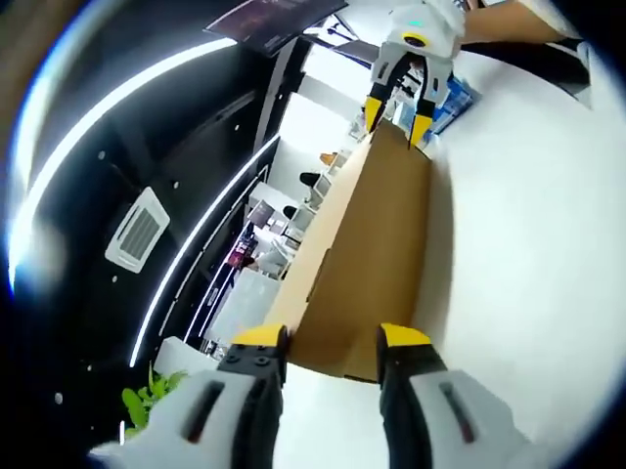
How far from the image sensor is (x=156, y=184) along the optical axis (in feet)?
6.200

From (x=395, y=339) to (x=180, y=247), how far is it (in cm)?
411.1

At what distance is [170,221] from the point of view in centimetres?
253.3

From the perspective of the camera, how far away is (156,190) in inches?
76.77

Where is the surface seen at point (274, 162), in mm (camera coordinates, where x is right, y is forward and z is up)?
(-1488, 5299, 2076)

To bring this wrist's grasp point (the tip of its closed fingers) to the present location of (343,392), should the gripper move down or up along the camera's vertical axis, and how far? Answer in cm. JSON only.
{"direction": "down", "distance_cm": 11.3}

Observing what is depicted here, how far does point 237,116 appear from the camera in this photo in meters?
2.946

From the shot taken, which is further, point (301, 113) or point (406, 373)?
point (301, 113)

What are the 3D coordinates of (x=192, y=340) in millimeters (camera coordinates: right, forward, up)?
(-3633, 4108, -2744)

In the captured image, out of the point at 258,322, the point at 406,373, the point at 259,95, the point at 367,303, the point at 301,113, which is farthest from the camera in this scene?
the point at 301,113

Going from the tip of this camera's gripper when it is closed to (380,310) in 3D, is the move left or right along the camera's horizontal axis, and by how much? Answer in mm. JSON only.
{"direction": "right", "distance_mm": 40}

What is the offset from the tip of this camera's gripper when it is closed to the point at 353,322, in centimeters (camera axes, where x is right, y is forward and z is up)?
(1.9, 0.1, -0.5)

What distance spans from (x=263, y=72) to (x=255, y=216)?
108.70 inches

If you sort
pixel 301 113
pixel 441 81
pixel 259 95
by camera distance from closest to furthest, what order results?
pixel 441 81
pixel 259 95
pixel 301 113

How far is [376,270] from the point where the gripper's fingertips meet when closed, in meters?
0.052

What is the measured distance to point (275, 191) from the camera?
5.324m

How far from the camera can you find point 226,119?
2.710 meters

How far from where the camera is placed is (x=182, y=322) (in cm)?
415.6

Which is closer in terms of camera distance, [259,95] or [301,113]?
[259,95]

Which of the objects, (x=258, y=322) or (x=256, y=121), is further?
(x=256, y=121)

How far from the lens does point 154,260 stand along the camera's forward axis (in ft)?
7.809

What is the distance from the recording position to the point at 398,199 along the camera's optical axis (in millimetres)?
190

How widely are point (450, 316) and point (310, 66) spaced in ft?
16.379

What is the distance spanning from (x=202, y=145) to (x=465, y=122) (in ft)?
11.059

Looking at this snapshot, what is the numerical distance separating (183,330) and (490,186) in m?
6.172

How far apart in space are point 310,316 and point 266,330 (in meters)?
0.029

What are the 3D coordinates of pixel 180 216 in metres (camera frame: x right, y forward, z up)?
(-2.447, 2.762, 0.354)
